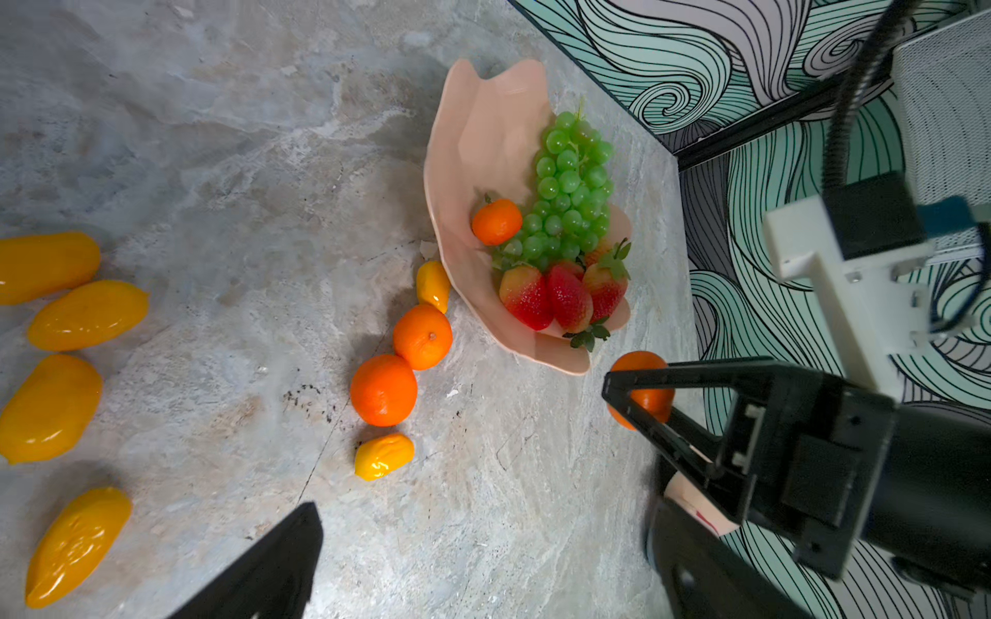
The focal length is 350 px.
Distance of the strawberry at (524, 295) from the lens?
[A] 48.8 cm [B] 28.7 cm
[B] 28.7 cm
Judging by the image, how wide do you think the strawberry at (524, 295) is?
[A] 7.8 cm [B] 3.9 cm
[B] 3.9 cm
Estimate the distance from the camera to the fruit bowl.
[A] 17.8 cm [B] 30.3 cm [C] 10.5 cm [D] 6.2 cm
[B] 30.3 cm
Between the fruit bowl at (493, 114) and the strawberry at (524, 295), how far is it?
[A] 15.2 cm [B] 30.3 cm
[A] 15.2 cm
